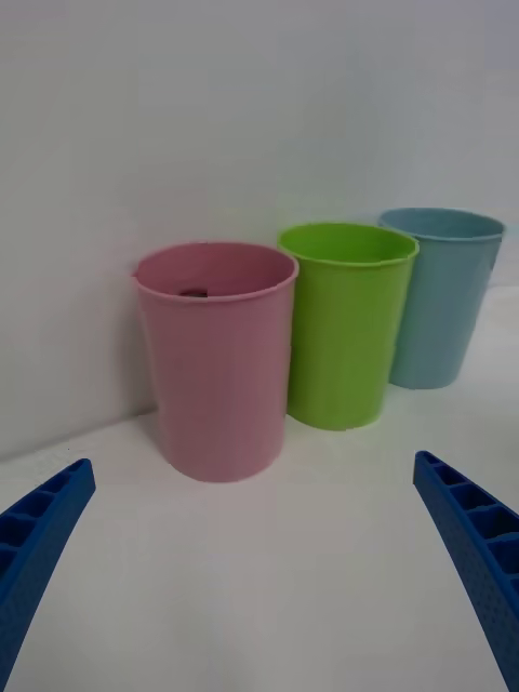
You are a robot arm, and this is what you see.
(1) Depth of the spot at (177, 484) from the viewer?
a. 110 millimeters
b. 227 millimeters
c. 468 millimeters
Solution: c. 468 millimeters
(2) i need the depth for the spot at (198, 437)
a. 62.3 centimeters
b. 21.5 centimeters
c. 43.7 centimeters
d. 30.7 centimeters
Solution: c. 43.7 centimeters
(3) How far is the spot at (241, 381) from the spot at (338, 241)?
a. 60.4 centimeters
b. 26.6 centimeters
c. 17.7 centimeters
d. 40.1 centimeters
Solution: b. 26.6 centimeters
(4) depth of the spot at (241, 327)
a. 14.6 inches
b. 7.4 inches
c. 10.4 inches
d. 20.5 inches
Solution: a. 14.6 inches
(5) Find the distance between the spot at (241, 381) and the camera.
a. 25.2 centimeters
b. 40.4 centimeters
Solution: b. 40.4 centimeters
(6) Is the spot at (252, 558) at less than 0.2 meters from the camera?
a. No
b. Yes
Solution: a. No
